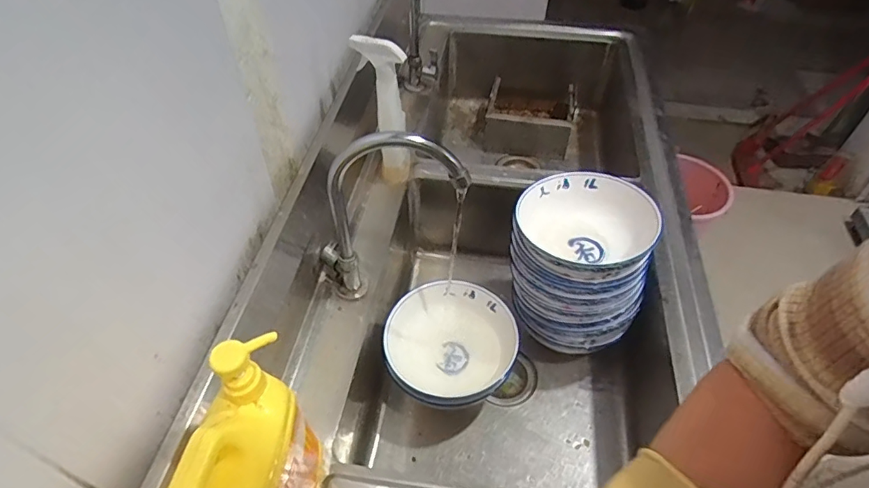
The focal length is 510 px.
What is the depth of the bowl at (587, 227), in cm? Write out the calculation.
Edge pixels: (512, 220), (662, 221)
True size ≈ 21.7 cm
Apparent size = √((662 - 512)² + (221 - 220)²) = 150 px
Depth = focal length × true size / apparent size = 510 × 21.7 / 150 = 73.8 cm
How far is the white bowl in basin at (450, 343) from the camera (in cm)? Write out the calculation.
Edge pixels: (382, 343), (519, 343)
True size ≈ 21.0 cm
Apparent size = 519 - 382 = 137 px
Depth = focal length × true size / apparent size = 510 × 21.0 / 137 = 78.2 cm
